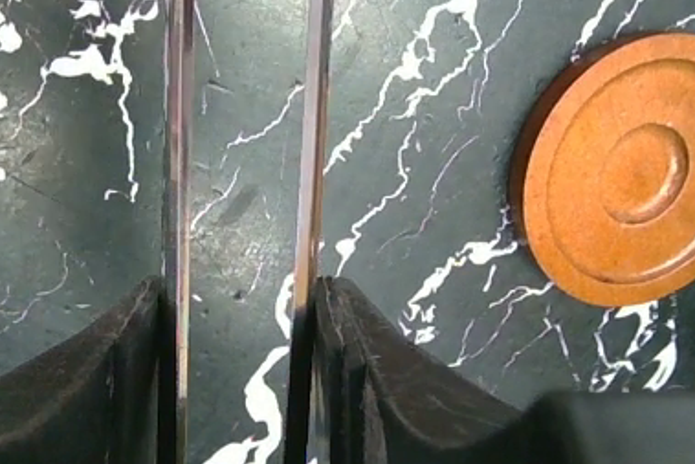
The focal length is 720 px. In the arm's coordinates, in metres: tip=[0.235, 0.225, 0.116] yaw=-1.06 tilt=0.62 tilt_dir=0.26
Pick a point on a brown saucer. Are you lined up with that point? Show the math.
Brown saucer: at (639, 165)
Where the gripper would land if lowered straight down: (197, 174)
Error right in the image ≈ 0.174 m
Error up in the image ≈ -0.003 m
Image right, in the arm's axes = (cos(yaw), sin(yaw)) = (cos(-1.06), sin(-1.06)) = (0.489, -0.872)
Image up, in the arm's axes = (-sin(yaw), cos(yaw)) = (0.872, 0.489)
Move = error right · image right + error up · image up = 0.174 · (0.489, -0.872) + (-0.003) · (0.872, 0.489) = (0.082, -0.153) m
New position = tip + move = (0.235, 0.225) + (0.082, -0.153) = (0.317, 0.072) m
Distance to move = √(0.082² + (-0.153)²) = 0.174 m
Lined up (within 0.02 m)? 0.174 ≥ 0.02, so no
